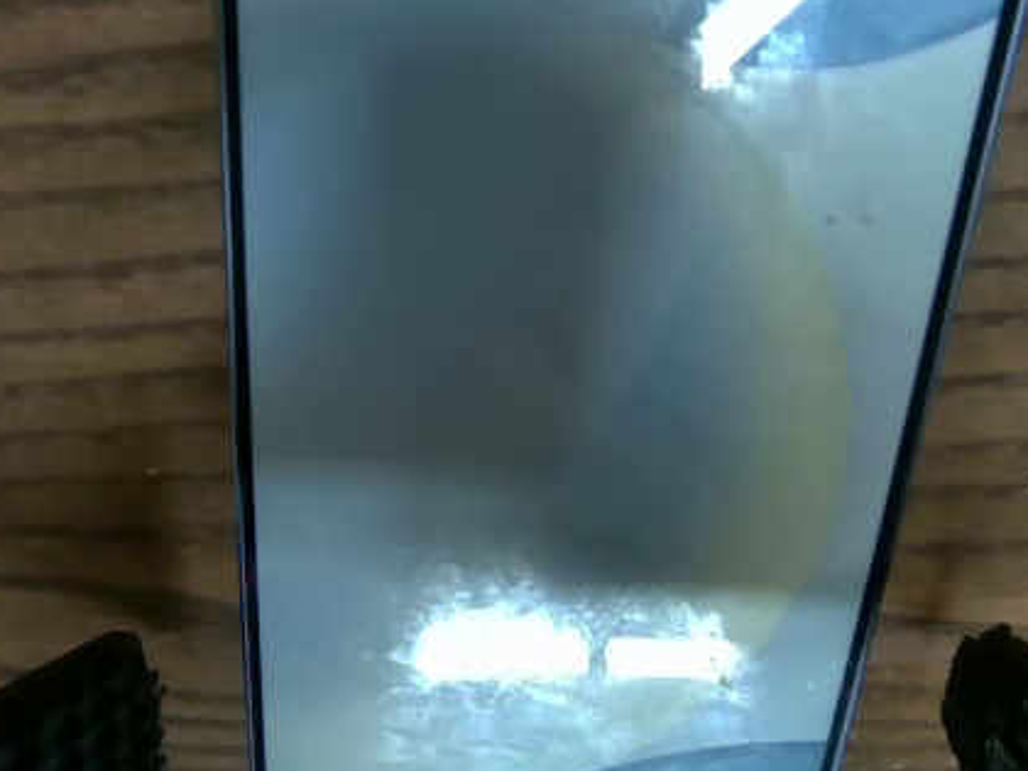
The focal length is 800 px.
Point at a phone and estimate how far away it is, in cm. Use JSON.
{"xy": [608, 167], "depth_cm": 8.4}
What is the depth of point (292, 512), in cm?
9.7
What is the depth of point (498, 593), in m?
0.098
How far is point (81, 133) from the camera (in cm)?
8.5
